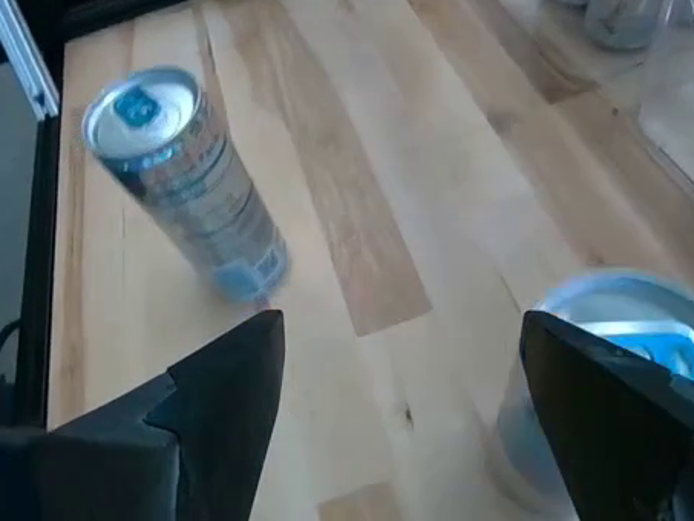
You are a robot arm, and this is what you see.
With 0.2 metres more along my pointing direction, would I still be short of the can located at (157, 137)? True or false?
False.

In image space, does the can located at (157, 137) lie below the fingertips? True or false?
False.

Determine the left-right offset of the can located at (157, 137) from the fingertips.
Left 0.089 metres.

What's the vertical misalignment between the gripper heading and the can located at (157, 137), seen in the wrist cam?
Up 0.029 metres.

